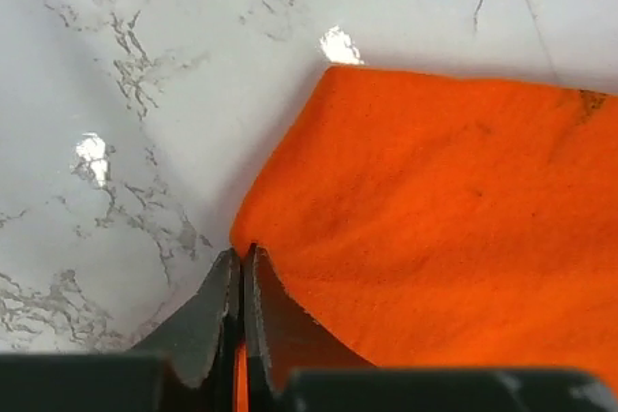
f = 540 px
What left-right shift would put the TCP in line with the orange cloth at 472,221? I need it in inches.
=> Looks like 2.6 in to the right.
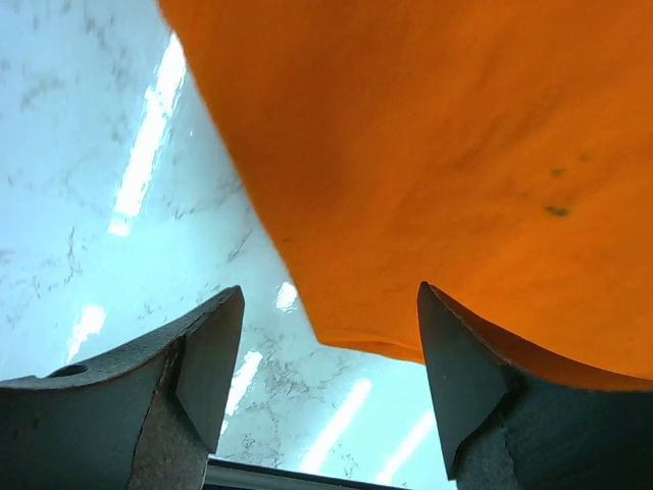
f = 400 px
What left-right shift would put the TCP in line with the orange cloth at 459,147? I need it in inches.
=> Looks like 2.4 in to the right.
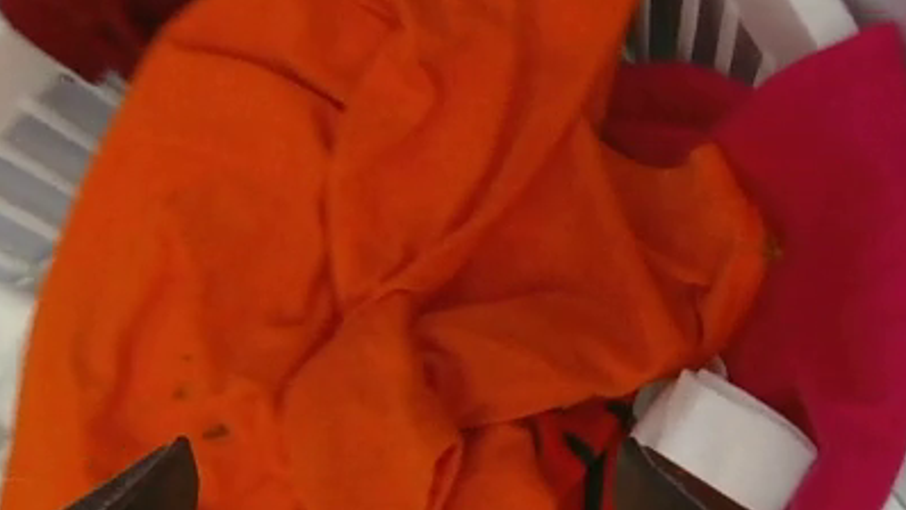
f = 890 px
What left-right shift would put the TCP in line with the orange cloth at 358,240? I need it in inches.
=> Looks like 0.6 in to the left.
